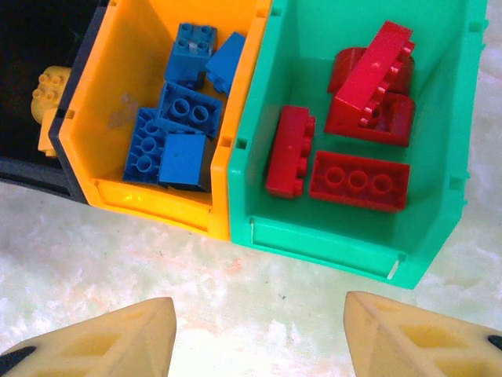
Query: Answer with one object name: which is closer to the gripper's fingertips, the orange container seen at <149, 199> or the green container seen at <330, 236>? Answer in JSON.
Result: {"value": "green container"}
Query: Relative to the gripper's fingertips, which is closer, the yellow lego seen at <49, 91> or the black container seen at <32, 169>? Answer in JSON.
Result: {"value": "black container"}
